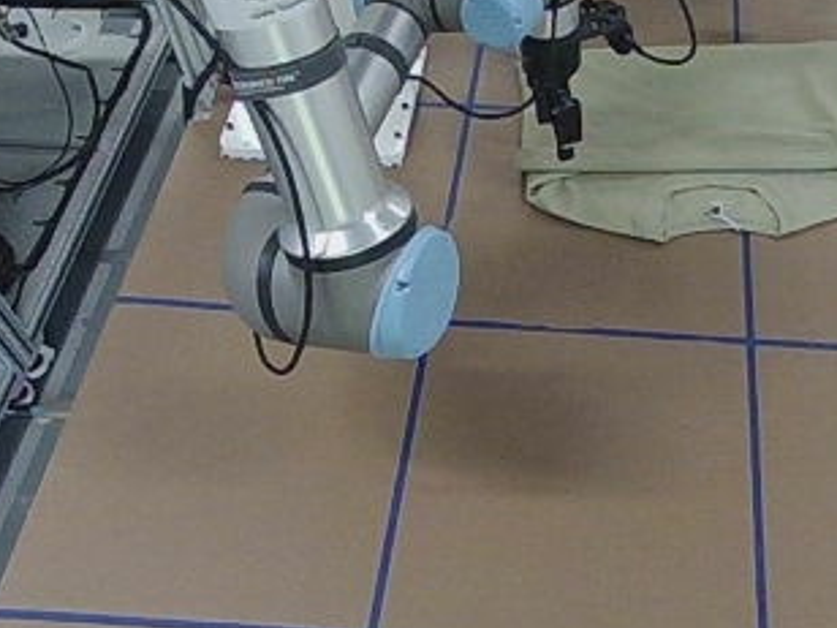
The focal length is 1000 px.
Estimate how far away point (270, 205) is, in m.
0.927
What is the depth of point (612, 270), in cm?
130.2
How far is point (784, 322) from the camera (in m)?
1.258
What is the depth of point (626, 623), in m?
1.030
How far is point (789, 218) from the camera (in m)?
1.345
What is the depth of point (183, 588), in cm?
105.2
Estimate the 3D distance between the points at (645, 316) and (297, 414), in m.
0.439
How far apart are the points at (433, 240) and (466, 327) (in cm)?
41.1
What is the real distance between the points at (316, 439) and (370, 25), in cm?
46.1
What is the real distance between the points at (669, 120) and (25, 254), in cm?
157.4
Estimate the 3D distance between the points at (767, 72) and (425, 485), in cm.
83.3
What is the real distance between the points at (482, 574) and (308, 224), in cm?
43.8
